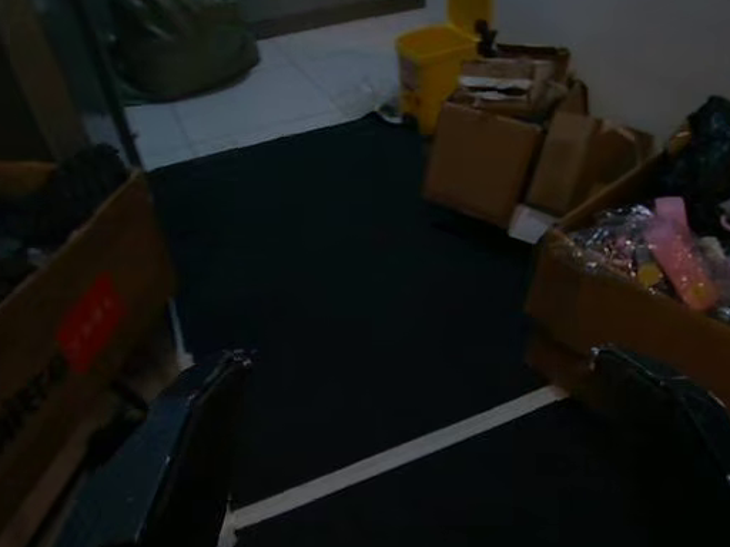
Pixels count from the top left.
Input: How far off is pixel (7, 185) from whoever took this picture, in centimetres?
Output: 78.7cm.
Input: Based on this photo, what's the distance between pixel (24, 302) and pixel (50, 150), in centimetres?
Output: 46.2cm.
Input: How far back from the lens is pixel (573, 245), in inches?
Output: 34.9in.
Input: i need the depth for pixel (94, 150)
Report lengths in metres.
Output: 0.725m.
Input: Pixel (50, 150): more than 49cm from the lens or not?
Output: Yes.
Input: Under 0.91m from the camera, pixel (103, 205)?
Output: Yes.
